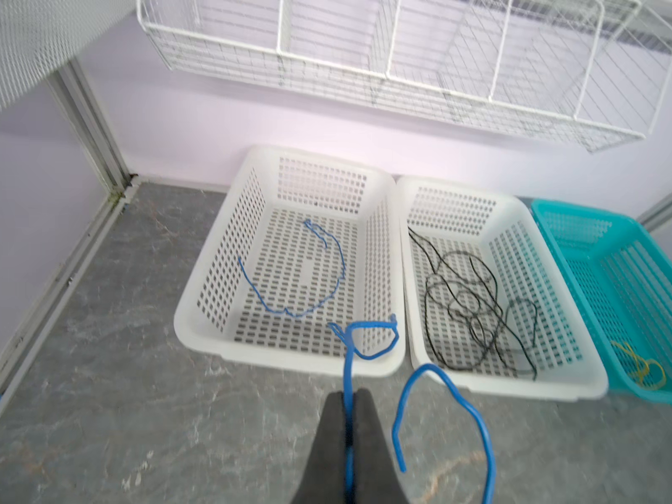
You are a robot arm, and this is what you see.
estimated depth of the spot at pixel (x=332, y=333) - 43.6 cm
depth to the spot at pixel (x=544, y=459) - 39.3 cm
lens-to-spot at pixel (x=98, y=240) distance - 46.9 cm
depth at the spot at pixel (x=248, y=290) - 45.4 cm
range to the spot at pixel (x=338, y=181) - 53.7 cm
